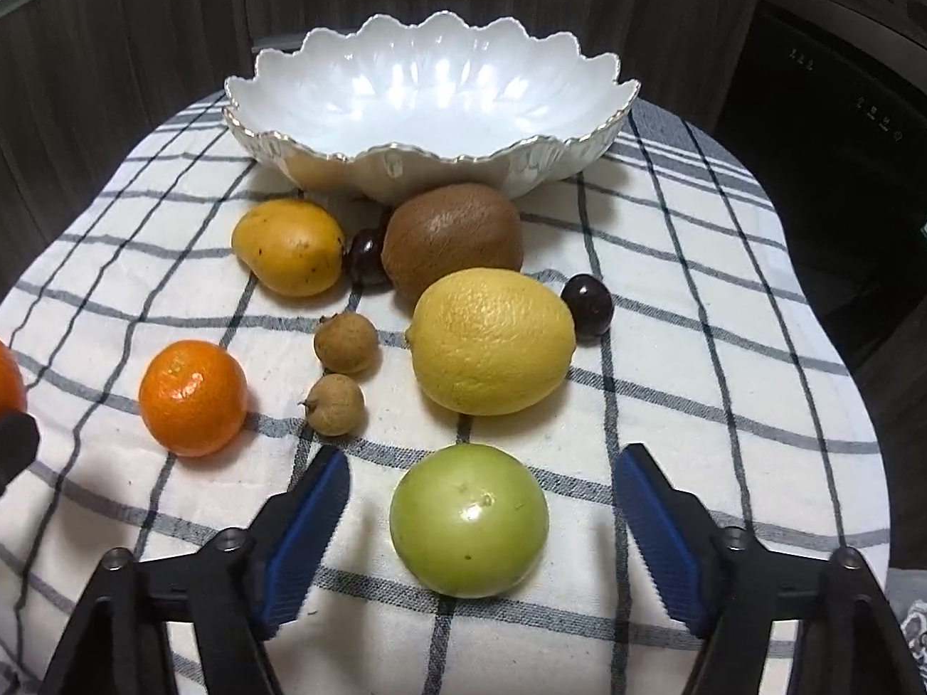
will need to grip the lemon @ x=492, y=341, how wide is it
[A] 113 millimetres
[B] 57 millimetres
[B]
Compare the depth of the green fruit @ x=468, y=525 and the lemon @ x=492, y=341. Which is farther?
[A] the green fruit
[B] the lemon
[B]
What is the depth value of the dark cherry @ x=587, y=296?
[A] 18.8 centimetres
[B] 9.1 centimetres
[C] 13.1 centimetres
[A]
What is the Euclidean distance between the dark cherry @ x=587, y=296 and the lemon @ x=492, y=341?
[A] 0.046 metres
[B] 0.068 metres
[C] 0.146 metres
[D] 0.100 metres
[B]
